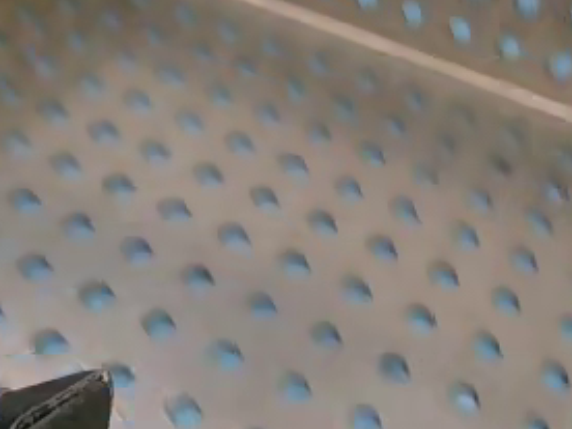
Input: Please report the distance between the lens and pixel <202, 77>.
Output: Approx. 24.7 cm.
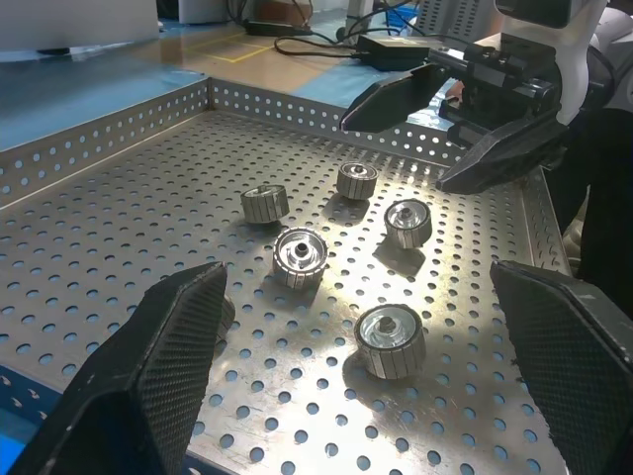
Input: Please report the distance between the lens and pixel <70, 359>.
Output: Approx. 20.3 cm.
